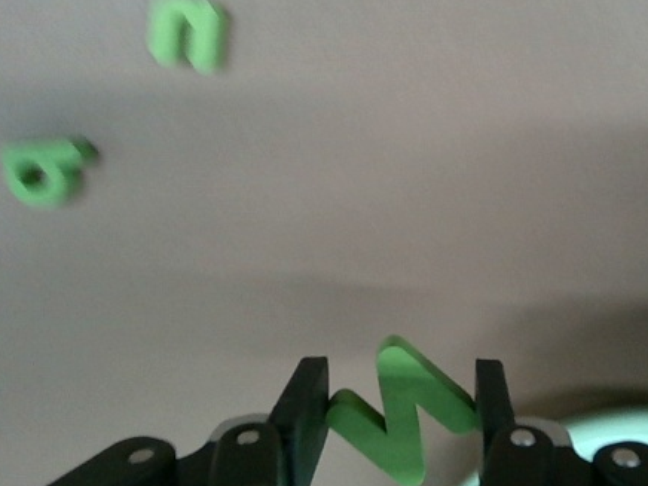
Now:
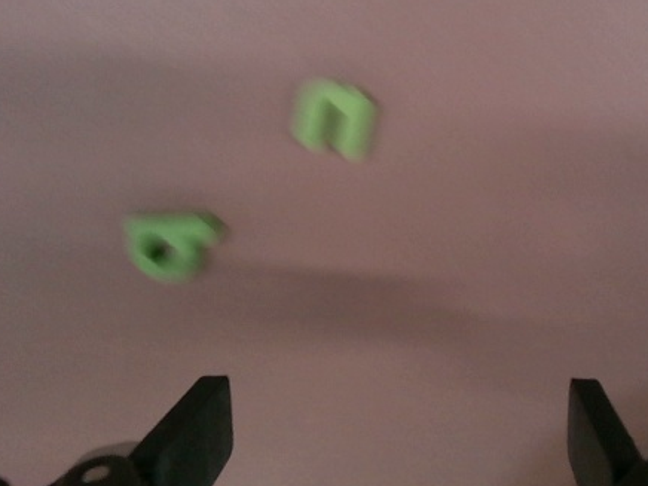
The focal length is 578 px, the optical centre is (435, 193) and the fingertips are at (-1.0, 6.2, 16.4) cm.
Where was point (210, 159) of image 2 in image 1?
[75, 81]
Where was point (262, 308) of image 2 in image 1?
[137, 230]
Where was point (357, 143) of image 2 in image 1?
[208, 55]
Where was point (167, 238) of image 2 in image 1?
[41, 164]
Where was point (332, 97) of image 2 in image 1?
[182, 9]
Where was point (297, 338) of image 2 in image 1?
[174, 259]
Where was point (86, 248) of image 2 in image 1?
out of view
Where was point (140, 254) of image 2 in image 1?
[16, 181]
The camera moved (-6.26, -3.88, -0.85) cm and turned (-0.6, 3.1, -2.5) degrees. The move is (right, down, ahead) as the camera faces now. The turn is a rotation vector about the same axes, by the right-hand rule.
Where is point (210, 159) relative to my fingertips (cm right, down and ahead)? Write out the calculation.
Same point in image 1: (75, 81)
Lens distortion: small
Corrected for the turn = (75, 81) rotated by (0.6, -3.1, 2.5) degrees = (35, 54)
Shift in x = 35 - 210 = -175 px
Pixels from centre = 35 - 435 = -400 px
Depth = (focal length * move right - pixels from centre * move ahead) / shift = (578 * (-6.26) - (-400) * (-0.85)) / (-175) = (-3618.28 - 340) / (-175) = -3958.28 / (-175) = 22.6 cm
Right of the camera = (x - centre x) * depth / focal length = (210 - 435) * 22.6 / 578 = -8.8 cm
Down from the camera = (y - centre y) * depth / focal length = (159 - 193) * 22.6 / 578 = -1.3 cm
From the fingertips = (right, down, depth) - fingertips = (-8.8, -1.3, 22.6) - (-1.0, 6.2, 16.4) = (-7.8, -7.5, 6.2) cm
Between the fingers? no
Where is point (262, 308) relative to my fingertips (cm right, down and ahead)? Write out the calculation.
Same point in image 1: (137, 230)
Lens distortion: small
Corrected for the turn = (137, 230) rotated by (0.6, -3.1, 2.5) degrees = (95, 211)
Shift in x = 95 - 262 = -167 px
Pixels from centre = 95 - 435 = -340 px
Depth = (focal length * move right - pixels from centre * move ahead) / shift = (578 * (-6.26) - (-340) * (-0.85)) / (-167) = (-3618.28 - 289) / (-167) = -3907.28 / (-167) = 23.4 cm
Right of the camera = (x - centre x) * depth / focal length = (262 - 435) * 23.4 / 578 = -7.0 cm
Down from the camera = (y - centre y) * depth / focal length = (308 - 193) * 23.4 / 578 = 4.7 cm
From the fingertips = (right, down, depth) - fingertips = (-7.0, 4.7, 23.4) - (-1.0, 6.2, 16.4) = (-6.0, -1.5, 7.0) cm
Between the fingers? no
